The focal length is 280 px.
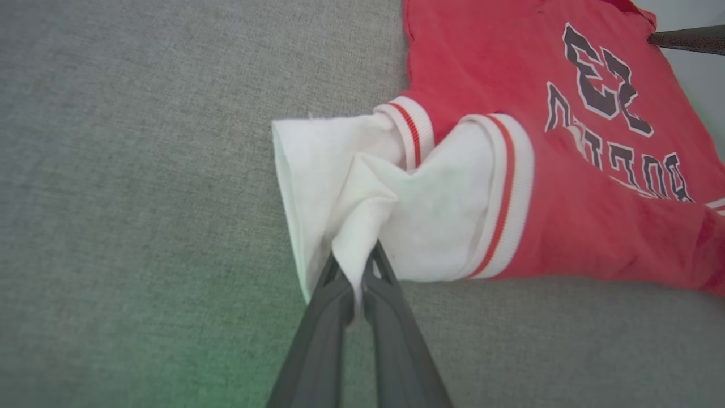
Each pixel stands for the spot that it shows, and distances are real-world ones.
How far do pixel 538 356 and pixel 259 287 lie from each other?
0.124 meters

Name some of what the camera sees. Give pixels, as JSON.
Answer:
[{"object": "white sleeve", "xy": [435, 226]}]

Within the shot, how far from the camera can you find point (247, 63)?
122mm

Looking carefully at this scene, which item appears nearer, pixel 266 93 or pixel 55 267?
pixel 55 267

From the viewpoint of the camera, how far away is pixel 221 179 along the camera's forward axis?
0.104 metres

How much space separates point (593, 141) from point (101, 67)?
0.255 m

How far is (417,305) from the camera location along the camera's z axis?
112mm

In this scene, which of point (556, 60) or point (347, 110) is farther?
point (556, 60)

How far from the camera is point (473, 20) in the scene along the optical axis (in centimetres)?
17.3

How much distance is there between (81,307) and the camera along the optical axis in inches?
3.25

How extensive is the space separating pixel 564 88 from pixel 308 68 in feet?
0.522

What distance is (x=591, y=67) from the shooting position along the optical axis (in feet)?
0.644

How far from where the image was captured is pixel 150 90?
106mm

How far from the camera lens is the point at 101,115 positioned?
0.325ft

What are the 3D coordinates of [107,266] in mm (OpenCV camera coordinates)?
(-83, 23, 87)

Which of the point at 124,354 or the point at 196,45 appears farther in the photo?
the point at 196,45

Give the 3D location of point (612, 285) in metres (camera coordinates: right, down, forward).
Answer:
(0.134, 0.049, 0.143)
